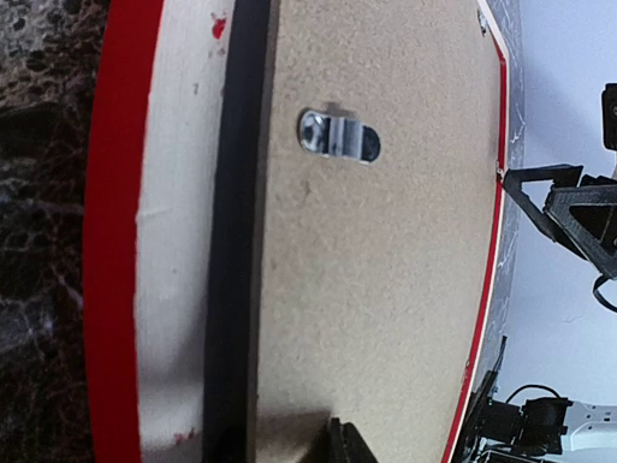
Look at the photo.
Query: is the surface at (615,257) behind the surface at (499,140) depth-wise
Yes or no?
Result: no
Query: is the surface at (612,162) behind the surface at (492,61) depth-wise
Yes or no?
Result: yes
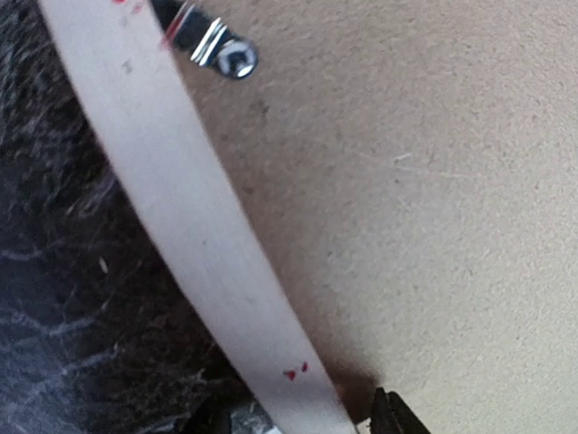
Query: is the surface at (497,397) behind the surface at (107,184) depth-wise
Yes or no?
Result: yes
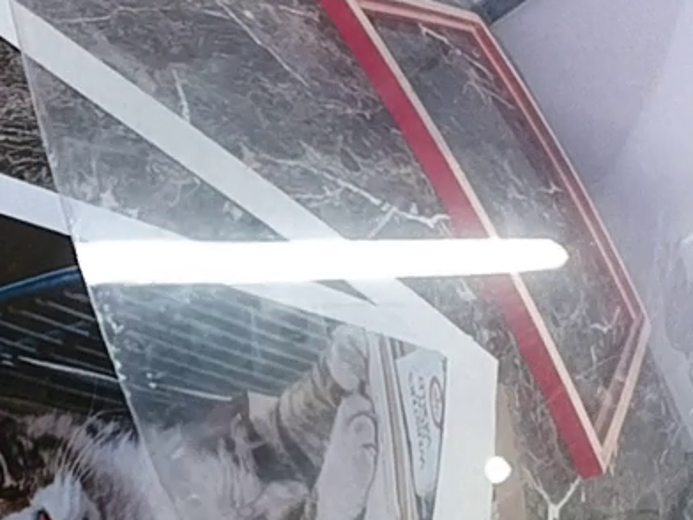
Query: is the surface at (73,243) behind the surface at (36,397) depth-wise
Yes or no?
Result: yes
